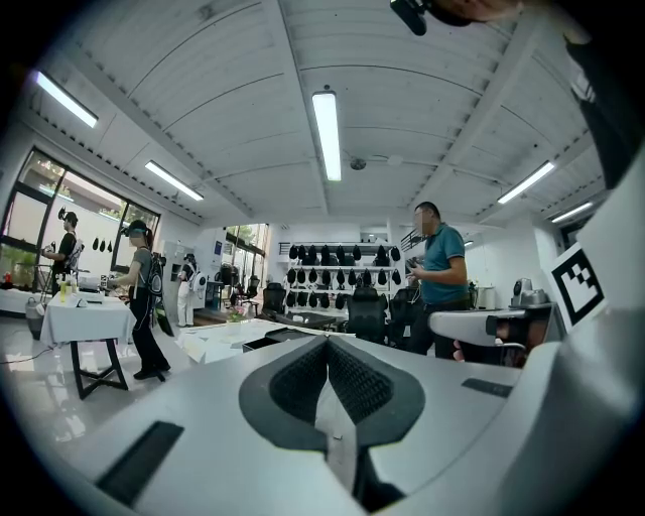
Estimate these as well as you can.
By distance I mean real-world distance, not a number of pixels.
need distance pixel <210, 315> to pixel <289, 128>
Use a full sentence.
In the real scene, pixel <210, 315> and pixel <289, 128> are separated by 4.01 metres, point to point.
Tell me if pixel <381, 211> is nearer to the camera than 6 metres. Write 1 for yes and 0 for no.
1
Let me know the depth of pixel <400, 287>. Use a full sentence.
Relative to the camera, pixel <400, 287> sits at a depth of 2.59 metres.
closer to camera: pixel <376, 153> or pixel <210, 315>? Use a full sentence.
Of pixel <376, 153> and pixel <210, 315>, the shallower in depth is pixel <376, 153>.
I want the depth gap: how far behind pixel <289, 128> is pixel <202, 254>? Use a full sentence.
The additional distance from the camera to pixel <202, 254>, beyond pixel <289, 128>, is 2.25 metres.
